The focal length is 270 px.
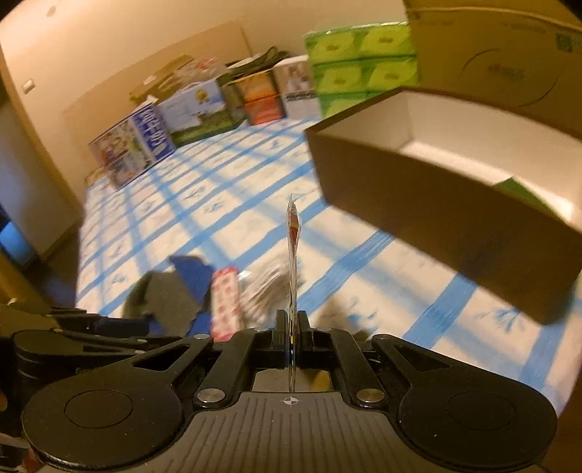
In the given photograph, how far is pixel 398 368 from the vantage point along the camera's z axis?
6.7 centimetres

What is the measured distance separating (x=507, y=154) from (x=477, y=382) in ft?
1.396

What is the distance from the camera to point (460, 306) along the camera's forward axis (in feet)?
0.735

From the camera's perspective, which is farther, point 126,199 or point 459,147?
point 126,199

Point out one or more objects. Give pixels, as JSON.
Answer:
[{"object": "orange heat-pack packet", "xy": [292, 251]}]

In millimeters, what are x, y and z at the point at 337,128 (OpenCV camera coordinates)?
(66, -172, 352)

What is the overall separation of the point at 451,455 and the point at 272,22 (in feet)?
5.999

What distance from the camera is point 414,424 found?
0.147 feet

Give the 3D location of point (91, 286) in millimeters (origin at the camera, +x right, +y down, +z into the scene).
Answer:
(-406, 70, 447)

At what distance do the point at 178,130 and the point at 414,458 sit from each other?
1.086m

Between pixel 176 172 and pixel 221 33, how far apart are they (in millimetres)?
1422

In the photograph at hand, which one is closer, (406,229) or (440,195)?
(440,195)

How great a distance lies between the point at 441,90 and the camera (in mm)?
336

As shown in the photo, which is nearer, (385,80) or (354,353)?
(354,353)

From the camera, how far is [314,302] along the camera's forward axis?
282 millimetres

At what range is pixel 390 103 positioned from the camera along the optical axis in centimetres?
38.9

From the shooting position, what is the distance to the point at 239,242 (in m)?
0.394

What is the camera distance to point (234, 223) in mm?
432
